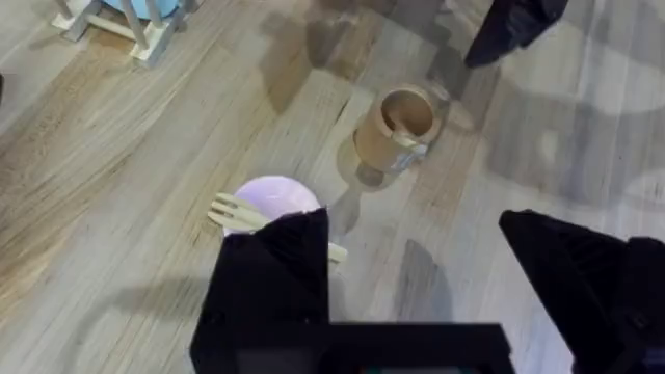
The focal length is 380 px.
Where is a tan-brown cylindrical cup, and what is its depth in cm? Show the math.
Location: (381, 149)
Edge pixels: (373, 167), (423, 91)
Apparent span = √((423 − 373)² + (167 − 91)²) = 91 px
Actual span ≈ 7.7 cm
Distance = focal length × actual span ÷ apparent span = 380 × 7.7 ÷ 91 = 32.2 cm
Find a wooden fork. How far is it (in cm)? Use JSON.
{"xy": [234, 213], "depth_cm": 29.1}
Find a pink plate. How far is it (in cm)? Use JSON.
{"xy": [275, 192], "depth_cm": 31.7}
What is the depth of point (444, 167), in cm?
36.2
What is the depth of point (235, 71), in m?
0.355
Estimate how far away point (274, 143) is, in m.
0.338
